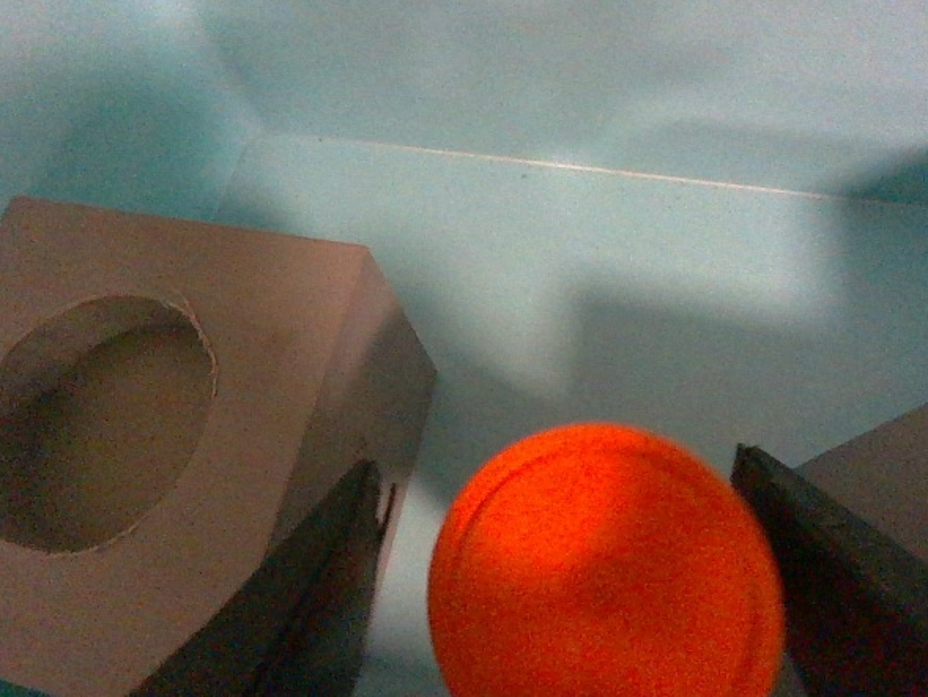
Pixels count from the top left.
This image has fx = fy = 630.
the round orange cylinder or the blue box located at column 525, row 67 closer to end-of-arm tool: round orange cylinder
